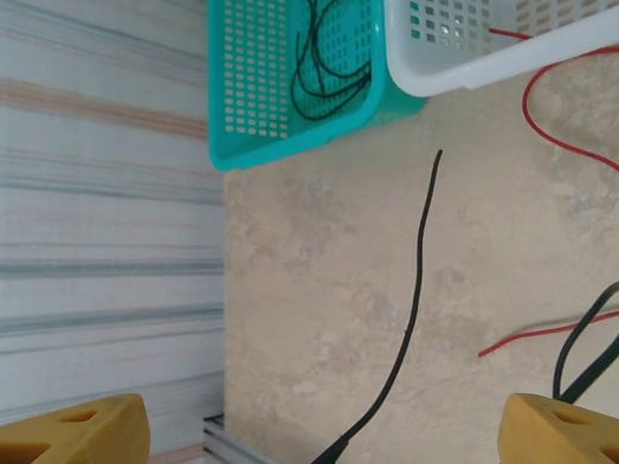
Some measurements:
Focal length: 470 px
Any idea how far the spot at pixel (107, 213) is from the spot at pixel (191, 405) (centimeters)? Answer: 32.9cm
how far the spot at pixel (366, 145) from the spot at pixel (251, 244)
Give it in centimeters. Answer: 24.4cm
In this picture, how far from the camera is the spot at pixel (515, 342) (centimeters)? Answer: 36.3cm
Estimate depth: the spot at pixel (101, 91). Give it in centimeters. Answer: 68.0cm
What's the camera depth reading for the spot at pixel (191, 405) (centimeters)? Answer: 74.6cm
